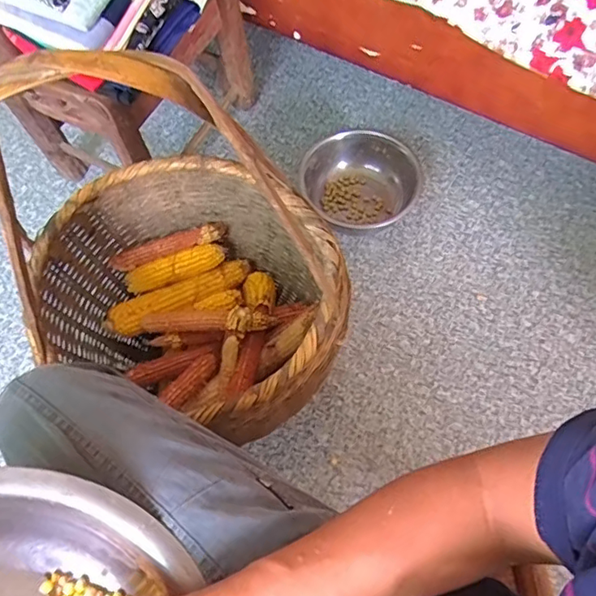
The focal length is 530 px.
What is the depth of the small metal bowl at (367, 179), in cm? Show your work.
Edge pixels: (299, 179), (422, 179)
True span ≈ 23.5 cm
Apparent span = 422 - 299 = 123 px
Distance from the camera = focal length · true span / apparent span = 530 · 23.5 / 123 = 101.3 cm
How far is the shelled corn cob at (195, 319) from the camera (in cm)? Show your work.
Edge pixels: (142, 321), (249, 318)
True span ≈ 15.9 cm
Apparent span = √((249 - 142)² + (321 - 318)²) = 107 px
Distance from the camera = focal length · true span / apparent span = 530 · 15.9 / 107 = 78.8 cm
